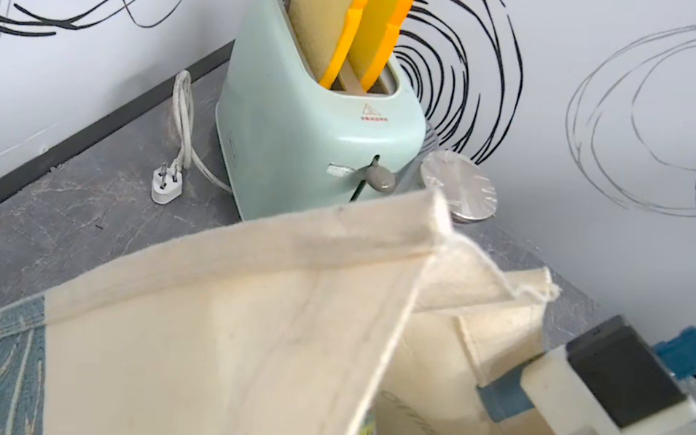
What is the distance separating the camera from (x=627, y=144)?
641mm

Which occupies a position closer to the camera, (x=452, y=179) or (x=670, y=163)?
(x=452, y=179)

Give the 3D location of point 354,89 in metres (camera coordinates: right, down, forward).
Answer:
(0.001, -0.100, 0.440)

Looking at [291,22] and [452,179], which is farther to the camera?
[291,22]

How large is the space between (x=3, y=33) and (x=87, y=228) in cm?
16.8

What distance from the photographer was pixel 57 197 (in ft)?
1.403

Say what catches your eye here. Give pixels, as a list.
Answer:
- canvas bag (184, 353)

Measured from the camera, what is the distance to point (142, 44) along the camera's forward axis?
1.741 ft

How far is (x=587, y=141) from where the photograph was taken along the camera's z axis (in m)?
0.657

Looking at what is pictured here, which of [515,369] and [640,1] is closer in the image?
[515,369]

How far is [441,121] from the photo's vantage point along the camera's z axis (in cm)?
71.8

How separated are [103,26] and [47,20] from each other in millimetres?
71

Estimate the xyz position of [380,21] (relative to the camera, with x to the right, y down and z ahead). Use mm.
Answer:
(20, -144, 423)

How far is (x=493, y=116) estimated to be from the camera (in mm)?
687

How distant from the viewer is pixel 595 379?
21.3 centimetres

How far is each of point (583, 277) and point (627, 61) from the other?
0.262 metres

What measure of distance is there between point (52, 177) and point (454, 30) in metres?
0.494

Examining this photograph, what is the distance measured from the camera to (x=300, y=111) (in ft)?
1.308
